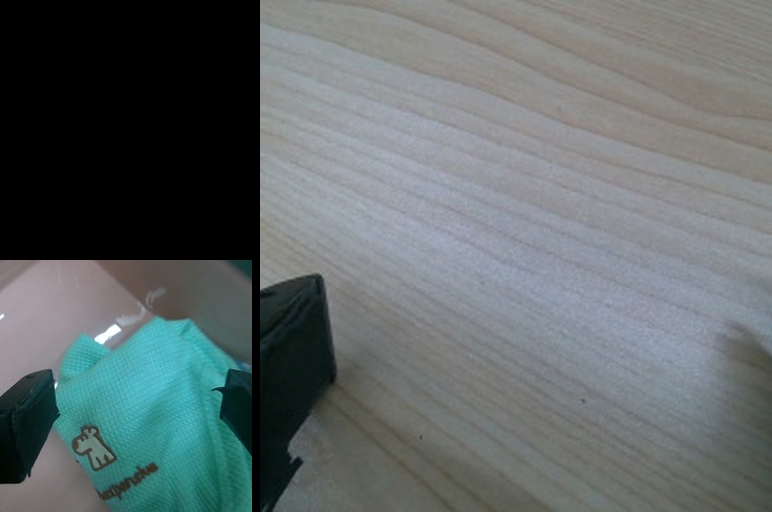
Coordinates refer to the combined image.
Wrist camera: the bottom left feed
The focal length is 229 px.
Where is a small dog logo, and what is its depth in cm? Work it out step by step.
Location: (97, 448)
Opposite edges: (81, 432), (103, 467)
Apparent span = sqrt((103 - 81)^2 + (467 - 432)^2) = 41 px
Physical span ≈ 2.2 cm
Depth = focal length * physical span / apparent span = 229 * 2.2 / 41 = 12.3 cm
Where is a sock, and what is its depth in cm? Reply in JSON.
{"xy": [147, 402], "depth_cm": 12.5}
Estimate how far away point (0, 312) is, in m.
0.184
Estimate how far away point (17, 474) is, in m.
0.073
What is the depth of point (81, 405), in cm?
12.7
